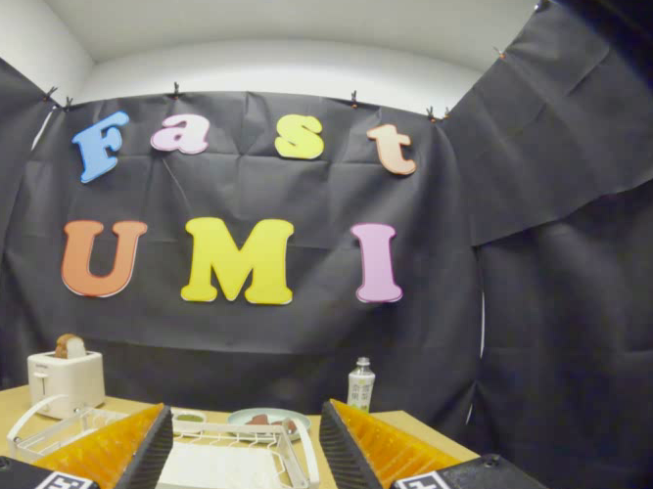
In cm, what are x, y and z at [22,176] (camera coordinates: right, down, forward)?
(-114.5, -38.0, 77.5)

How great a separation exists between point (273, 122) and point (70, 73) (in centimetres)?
127.1

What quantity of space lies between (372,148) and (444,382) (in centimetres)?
108.5

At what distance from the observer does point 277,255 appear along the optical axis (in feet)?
3.345

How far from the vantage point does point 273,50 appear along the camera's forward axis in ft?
4.793

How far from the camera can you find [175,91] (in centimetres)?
111.6

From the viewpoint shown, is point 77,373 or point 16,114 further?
point 16,114

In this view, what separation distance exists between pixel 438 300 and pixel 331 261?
429 millimetres

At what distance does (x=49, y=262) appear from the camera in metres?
0.766

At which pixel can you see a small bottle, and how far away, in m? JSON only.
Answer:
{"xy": [361, 384], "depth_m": 0.631}

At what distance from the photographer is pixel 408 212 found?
3.871ft

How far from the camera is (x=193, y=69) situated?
50.93 inches

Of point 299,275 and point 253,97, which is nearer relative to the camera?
point 299,275

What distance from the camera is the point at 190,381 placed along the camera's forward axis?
798 millimetres

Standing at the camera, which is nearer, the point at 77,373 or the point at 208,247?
the point at 77,373

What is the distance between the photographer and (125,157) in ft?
3.188

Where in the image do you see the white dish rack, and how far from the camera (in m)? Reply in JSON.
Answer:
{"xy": [241, 472], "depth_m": 0.352}

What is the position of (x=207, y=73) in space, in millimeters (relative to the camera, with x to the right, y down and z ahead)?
(-517, -1019, 1287)

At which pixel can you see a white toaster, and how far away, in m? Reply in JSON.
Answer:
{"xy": [66, 378], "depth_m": 0.421}

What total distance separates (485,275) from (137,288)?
4.065 ft
